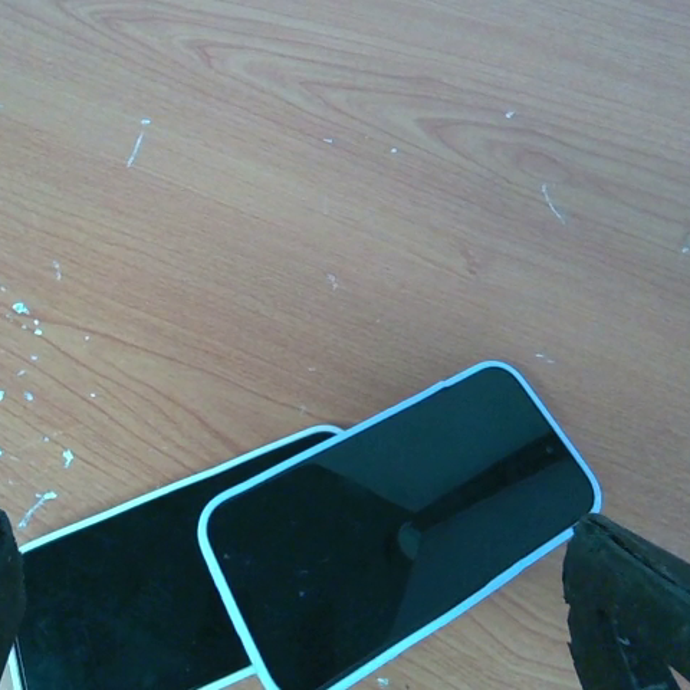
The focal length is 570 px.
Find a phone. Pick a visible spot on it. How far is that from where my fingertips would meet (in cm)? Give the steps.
Where the fingertips would meet: pixel (291, 533), depth: about 9.6 cm
Phone: pixel (355, 546), depth: about 20.2 cm
Ahead = object depth - fingertip depth = 20.2 - 9.6 = 10.6 cm
Right of the fingertips: about 2.5 cm
Down from the fingertips: about 4.1 cm
Distance = sqrt(ahead^2 + right^2 + down^2) = sqrt(10.6^2 + 2.5^2 + 4.1^2) = 11.6 cm
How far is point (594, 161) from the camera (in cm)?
29.6
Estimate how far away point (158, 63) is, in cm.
32.8
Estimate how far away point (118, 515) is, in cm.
22.3
